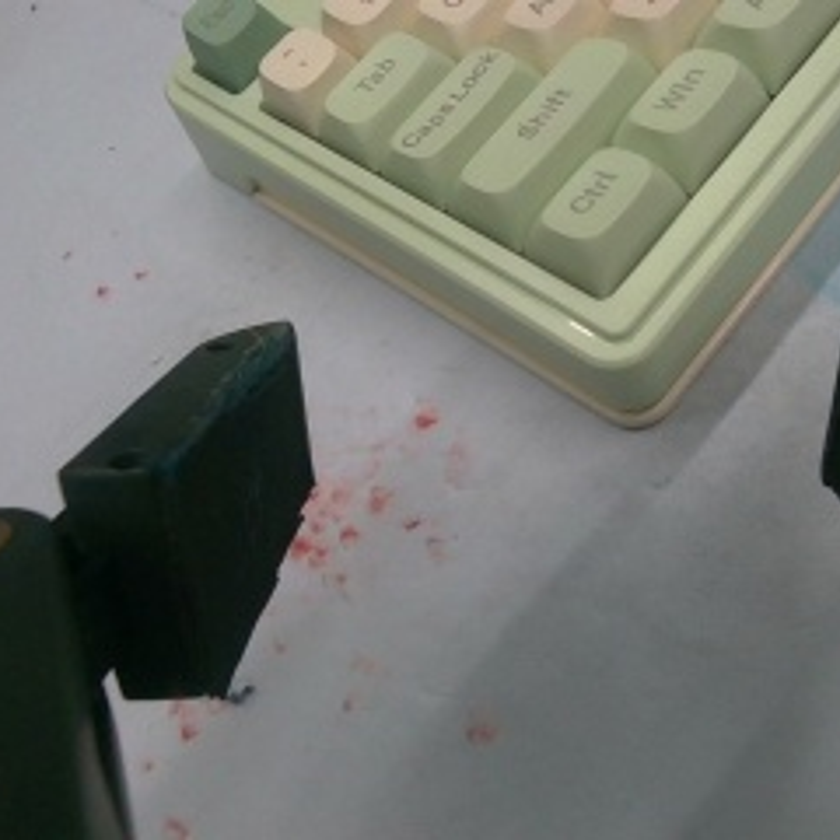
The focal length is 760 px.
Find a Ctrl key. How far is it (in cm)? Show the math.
Location: (607, 215)
Endpoints: (560, 276), (648, 162)
Size in the image = sqrt((648 - 560)**2 + (276 - 162)**2) = 144 px
Actual size ~ 2.2 cm
Distance = focal length * actual size / size in the image = 760 * 2.2 / 144 = 11.6 cm
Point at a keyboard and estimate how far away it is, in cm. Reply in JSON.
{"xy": [572, 162], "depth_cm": 12.8}
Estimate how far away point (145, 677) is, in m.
0.077
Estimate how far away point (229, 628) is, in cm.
8.3
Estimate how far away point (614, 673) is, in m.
0.117
